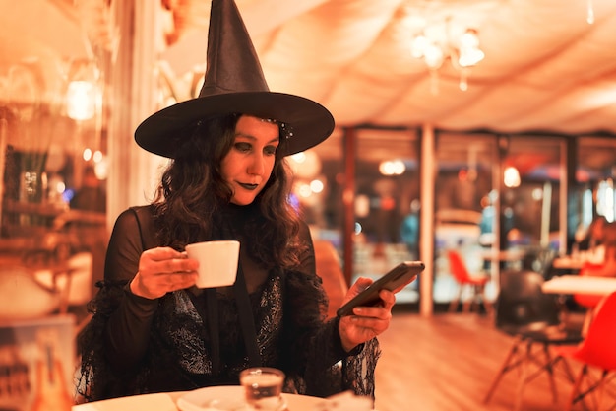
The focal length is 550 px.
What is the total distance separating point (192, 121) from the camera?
1.65 metres

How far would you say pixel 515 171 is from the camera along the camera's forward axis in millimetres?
8516

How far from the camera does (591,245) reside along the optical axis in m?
7.20

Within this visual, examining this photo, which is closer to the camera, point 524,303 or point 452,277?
point 524,303

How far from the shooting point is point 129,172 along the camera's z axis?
9.60 ft

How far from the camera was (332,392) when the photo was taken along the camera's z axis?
60.7 inches

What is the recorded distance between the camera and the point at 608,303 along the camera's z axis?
3018 millimetres

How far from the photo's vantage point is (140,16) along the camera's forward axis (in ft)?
9.57

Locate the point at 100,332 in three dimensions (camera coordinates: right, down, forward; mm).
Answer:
(-530, 325, 1395)

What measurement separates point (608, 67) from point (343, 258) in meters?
4.47

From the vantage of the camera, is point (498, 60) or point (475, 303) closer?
point (498, 60)

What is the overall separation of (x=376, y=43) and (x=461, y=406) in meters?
2.87

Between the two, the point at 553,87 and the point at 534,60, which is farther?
the point at 553,87

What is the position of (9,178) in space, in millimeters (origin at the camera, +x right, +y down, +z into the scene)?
(-572, -51, 1045)

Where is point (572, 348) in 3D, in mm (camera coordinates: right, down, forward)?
(1647, 889, 3400)

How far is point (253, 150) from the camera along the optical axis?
157 cm

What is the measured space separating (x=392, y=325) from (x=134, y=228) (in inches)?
242

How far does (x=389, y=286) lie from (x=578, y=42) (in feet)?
13.2

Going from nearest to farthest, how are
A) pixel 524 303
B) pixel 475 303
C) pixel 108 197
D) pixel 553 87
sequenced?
pixel 108 197 → pixel 524 303 → pixel 553 87 → pixel 475 303

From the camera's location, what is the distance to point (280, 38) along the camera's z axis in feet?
13.8

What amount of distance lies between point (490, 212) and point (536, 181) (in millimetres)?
980

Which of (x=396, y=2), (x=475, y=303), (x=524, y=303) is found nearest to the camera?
(x=396, y=2)

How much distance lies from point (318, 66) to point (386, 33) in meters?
0.94
